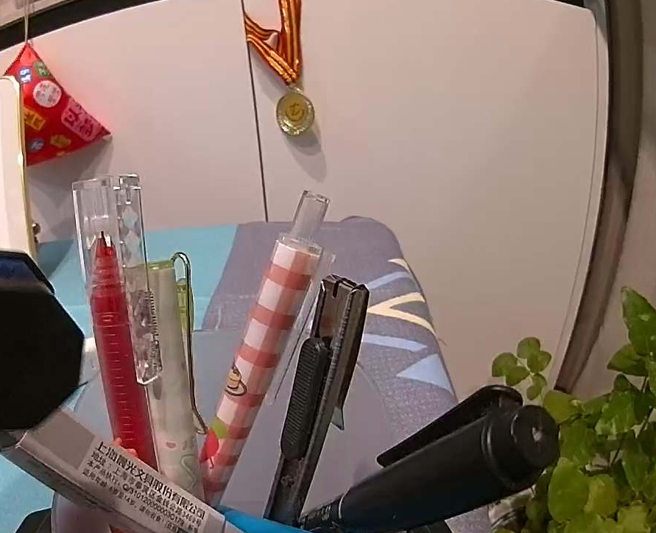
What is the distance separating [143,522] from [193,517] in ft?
0.046

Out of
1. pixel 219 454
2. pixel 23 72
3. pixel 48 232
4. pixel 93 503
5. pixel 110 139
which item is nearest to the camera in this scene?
pixel 93 503

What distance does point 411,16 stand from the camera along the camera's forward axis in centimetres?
55.3

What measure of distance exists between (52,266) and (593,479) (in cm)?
56.3

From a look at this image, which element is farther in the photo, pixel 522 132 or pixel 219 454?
pixel 522 132

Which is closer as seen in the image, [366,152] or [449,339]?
[366,152]

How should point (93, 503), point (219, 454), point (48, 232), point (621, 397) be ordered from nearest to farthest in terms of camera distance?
point (93, 503), point (219, 454), point (621, 397), point (48, 232)

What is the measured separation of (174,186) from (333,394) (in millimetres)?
632

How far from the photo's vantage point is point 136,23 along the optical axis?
557mm

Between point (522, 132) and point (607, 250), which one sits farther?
point (607, 250)

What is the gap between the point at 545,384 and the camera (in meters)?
0.497

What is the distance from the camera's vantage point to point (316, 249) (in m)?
0.095

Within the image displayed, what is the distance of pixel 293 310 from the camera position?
9.6 cm

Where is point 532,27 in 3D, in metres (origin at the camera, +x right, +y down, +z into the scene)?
(0.307, -0.349, 0.543)

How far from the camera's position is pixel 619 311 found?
2.255 ft

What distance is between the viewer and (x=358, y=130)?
62.4 cm

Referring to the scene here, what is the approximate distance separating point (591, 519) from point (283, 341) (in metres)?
0.319

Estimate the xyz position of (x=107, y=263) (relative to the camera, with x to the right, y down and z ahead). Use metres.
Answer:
(-0.043, -0.002, 0.083)

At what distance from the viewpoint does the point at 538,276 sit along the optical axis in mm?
695

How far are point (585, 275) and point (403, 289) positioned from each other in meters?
0.513

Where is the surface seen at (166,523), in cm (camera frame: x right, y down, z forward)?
(-2.9, 4.8, 7.1)

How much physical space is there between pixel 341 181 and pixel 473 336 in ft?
1.111

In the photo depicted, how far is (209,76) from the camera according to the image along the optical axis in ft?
1.950
